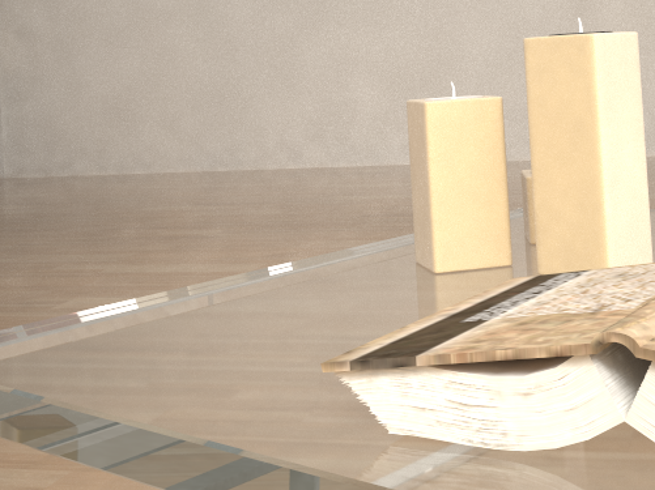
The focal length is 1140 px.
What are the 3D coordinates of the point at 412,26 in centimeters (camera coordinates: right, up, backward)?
(34, 87, -457)

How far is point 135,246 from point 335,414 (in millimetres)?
2420

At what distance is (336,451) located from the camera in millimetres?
535

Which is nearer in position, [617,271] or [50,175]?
[617,271]

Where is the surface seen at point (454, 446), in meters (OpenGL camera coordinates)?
(0.06, -0.09, -0.53)

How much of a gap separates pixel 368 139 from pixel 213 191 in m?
0.83

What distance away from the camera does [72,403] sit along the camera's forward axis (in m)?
0.65

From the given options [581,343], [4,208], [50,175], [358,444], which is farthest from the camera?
[50,175]

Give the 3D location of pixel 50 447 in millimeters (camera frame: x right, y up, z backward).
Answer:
(-146, -104, -663)

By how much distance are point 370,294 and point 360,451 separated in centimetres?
34

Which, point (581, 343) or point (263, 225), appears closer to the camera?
point (581, 343)

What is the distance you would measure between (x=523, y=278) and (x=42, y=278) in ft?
6.59

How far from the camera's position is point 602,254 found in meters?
0.84

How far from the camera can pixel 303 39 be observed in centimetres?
474

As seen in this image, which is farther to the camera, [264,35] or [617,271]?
[264,35]

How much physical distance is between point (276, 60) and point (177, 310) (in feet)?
13.2

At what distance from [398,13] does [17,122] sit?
184 cm

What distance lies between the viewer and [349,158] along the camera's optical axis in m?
4.75

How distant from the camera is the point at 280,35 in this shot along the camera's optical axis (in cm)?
477

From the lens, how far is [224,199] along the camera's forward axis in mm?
3871

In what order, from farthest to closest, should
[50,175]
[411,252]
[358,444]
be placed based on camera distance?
[50,175] > [411,252] > [358,444]

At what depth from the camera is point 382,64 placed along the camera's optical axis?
4.64 meters

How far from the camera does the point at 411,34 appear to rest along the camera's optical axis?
180 inches
